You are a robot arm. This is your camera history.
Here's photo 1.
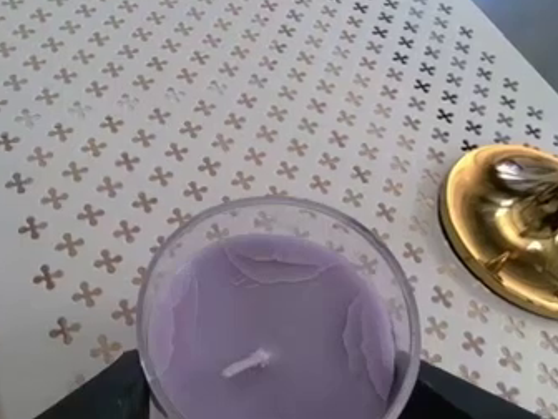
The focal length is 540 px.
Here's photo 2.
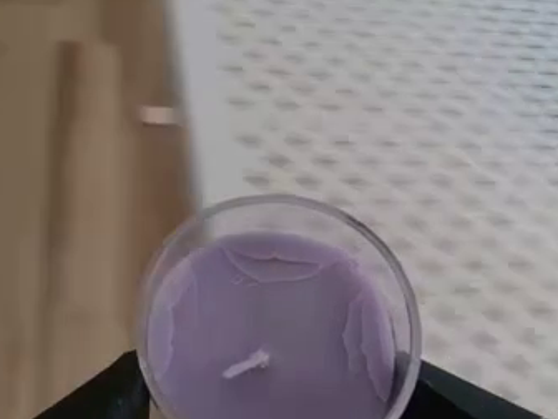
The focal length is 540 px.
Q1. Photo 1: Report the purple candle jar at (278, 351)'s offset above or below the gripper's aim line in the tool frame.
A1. 0.8 centimeters up

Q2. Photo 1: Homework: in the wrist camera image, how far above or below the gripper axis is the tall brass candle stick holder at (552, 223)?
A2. 1.5 centimeters up

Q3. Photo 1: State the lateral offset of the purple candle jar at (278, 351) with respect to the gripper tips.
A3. 0.1 centimeters to the left

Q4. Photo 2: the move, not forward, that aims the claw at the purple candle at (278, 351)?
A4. 0.1 centimeters to the left, 0.8 centimeters up

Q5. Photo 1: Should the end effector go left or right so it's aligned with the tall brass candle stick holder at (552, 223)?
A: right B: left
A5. A

